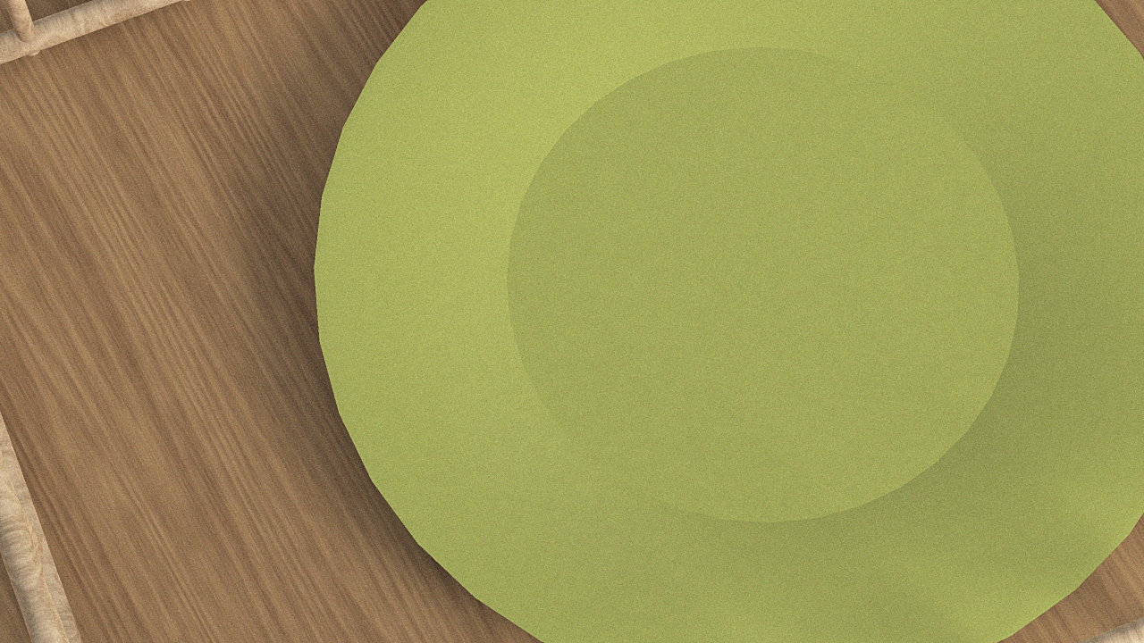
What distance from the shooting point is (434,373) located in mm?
933

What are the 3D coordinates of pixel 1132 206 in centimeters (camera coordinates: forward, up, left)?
(94.6, 3.1, -15.0)

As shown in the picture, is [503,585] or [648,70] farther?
[648,70]

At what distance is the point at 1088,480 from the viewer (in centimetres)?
91.8

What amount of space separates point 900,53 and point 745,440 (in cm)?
12.0

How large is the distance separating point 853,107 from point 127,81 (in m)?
0.200

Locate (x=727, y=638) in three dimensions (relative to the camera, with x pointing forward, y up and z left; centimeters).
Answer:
(90.4, -8.1, -4.0)

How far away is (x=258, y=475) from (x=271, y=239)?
0.222 feet

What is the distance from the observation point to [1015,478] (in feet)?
3.024

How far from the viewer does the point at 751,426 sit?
3.065ft

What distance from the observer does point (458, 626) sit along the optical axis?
3.017ft

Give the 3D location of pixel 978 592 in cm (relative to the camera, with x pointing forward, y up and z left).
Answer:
(90.7, -7.0, -10.4)

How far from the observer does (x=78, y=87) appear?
3.204ft

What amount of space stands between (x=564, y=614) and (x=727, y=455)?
0.064m

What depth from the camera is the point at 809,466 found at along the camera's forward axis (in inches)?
36.61

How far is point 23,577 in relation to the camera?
836 mm

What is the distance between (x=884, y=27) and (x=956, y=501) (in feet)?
0.453

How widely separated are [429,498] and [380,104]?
11.3 cm

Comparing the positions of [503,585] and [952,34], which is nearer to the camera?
[503,585]

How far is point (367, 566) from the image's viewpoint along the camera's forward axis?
3.037 feet
